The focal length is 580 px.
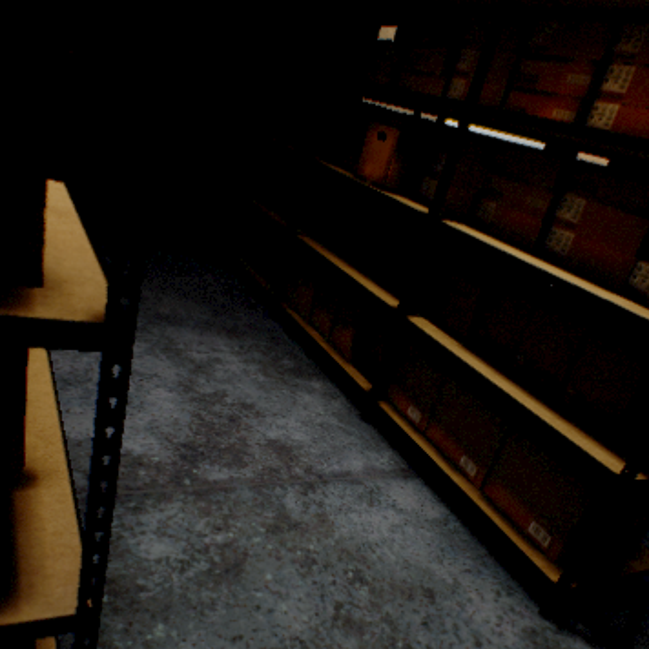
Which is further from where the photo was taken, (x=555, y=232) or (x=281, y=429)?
(x=281, y=429)

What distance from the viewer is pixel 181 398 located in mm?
2460

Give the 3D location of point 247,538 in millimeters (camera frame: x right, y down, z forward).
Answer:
(-240, 664, 1730)

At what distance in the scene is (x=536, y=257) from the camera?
7.05 feet

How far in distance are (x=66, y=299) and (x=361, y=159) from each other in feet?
8.47

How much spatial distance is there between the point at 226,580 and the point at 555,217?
1694mm

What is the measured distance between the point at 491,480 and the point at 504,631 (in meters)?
0.60

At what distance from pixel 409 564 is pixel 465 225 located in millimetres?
1421

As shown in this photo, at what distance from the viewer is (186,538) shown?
167 cm

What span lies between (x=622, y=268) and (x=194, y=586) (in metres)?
1.65

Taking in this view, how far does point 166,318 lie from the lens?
3.26 meters

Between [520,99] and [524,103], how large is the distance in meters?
0.03

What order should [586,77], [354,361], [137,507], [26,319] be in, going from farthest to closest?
[354,361] > [586,77] > [137,507] > [26,319]

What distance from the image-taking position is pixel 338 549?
178cm

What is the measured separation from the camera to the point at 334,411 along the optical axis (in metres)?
2.72

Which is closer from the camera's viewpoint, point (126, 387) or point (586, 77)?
point (126, 387)

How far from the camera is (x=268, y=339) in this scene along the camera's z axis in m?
3.35

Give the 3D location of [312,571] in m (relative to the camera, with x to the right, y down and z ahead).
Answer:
(-0.04, 0.74, 1.66)

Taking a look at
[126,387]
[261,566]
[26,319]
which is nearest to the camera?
[26,319]

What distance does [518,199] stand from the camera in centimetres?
235

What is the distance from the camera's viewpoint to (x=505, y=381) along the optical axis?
82.0 inches

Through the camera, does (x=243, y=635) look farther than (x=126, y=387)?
Yes

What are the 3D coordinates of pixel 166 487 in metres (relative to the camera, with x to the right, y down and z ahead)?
(-0.52, 0.54, 1.87)
